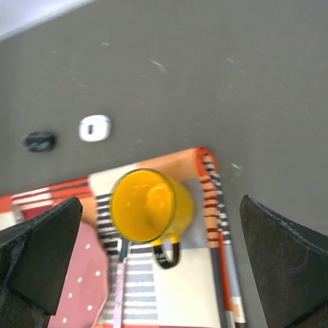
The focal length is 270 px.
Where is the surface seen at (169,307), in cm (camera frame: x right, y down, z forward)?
(0.7, 19.6, 36.0)

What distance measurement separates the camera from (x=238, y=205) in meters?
0.354

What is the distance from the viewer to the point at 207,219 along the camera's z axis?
0.352m

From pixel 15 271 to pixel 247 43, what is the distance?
1.361 ft

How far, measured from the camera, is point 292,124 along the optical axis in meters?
0.346

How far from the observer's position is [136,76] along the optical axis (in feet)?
1.531

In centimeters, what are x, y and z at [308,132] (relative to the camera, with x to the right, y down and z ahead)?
(18.4, -4.0, 33.7)

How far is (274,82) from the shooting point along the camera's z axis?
36.7cm

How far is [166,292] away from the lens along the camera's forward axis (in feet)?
1.200

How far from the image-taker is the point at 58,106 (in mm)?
531

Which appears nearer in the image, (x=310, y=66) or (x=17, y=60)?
(x=310, y=66)

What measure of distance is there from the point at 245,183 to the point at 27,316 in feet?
1.011

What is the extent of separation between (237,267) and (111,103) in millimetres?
332

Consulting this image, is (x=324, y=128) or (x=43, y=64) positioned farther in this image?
(x=43, y=64)

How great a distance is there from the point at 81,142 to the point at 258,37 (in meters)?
0.337

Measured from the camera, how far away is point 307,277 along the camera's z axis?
3.13 inches

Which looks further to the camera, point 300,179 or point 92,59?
point 92,59

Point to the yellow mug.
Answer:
(150, 205)
